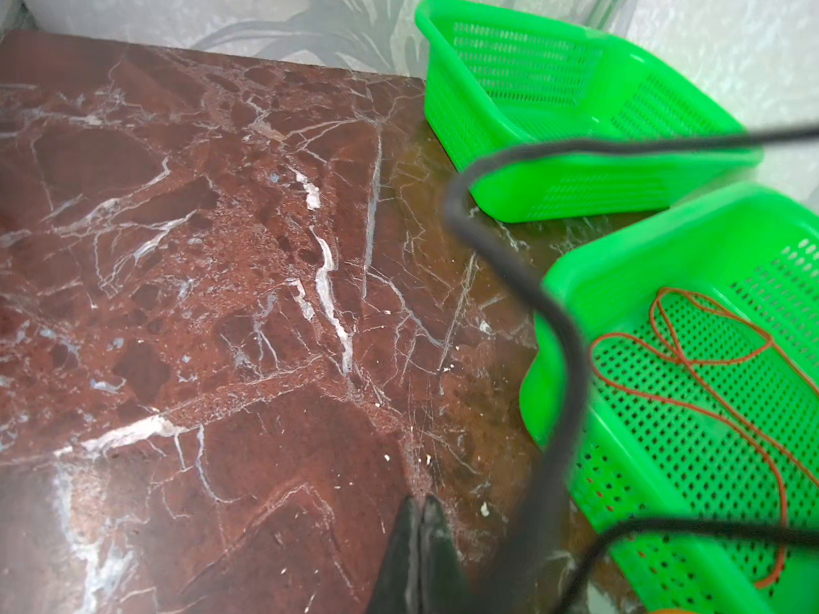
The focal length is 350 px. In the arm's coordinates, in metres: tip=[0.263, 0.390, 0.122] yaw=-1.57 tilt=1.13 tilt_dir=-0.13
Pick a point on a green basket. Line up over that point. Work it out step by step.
Green basket: at (739, 246)
Going straight down, the gripper lands at: (356, 551)
Offset right in the picture ≈ 0.356 m
Offset up in the picture ≈ 0.241 m
Picture right, in the arm's axes = (cos(yaw), sin(yaw)) = (cos(-1.57), sin(-1.57)) = (0.001, -1.000)
Picture up, in the arm's axes = (-sin(yaw), cos(yaw)) = (1.000, 0.001)
Move = offset right × picture right + offset up × picture up = 0.356 × (0.001, -1.000) + 0.241 × (1.000, 0.001) = (0.241, -0.356) m
New position = tip + move = (0.263, 0.390) + (0.241, -0.356) = (0.504, 0.034) m
Length of the move = √(0.241² + (-0.356)²) = 0.430 m
Lined up before moving (within 0.02 m)? 0.430 ≥ 0.02, so no
